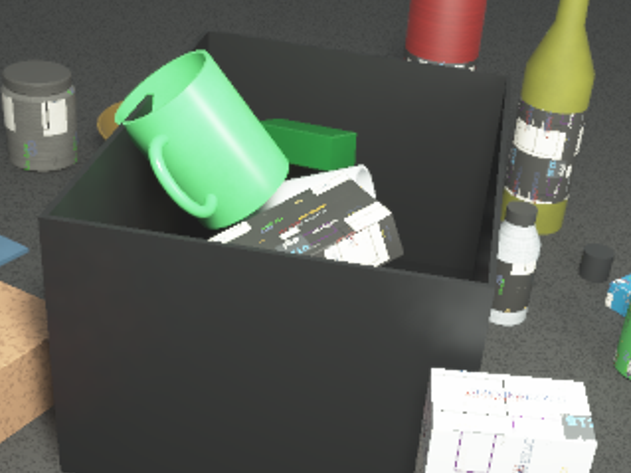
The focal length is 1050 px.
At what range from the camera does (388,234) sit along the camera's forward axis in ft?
2.621

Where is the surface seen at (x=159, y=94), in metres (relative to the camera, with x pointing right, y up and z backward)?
(-0.128, 0.117, -0.908)

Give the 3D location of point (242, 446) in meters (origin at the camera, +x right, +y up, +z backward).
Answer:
(-0.054, -0.154, -0.773)

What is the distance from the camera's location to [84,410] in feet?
2.570

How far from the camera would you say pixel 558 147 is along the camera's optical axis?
1.154m

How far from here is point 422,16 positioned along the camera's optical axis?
1214 mm

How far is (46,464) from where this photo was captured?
0.825m

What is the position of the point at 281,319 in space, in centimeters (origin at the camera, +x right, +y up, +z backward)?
(-2.2, -5.6, -71.4)

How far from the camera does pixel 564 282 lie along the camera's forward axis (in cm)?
111.8

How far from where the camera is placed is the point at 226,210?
871 millimetres

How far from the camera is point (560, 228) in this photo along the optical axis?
4.020ft

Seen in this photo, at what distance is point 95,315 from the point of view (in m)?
0.740
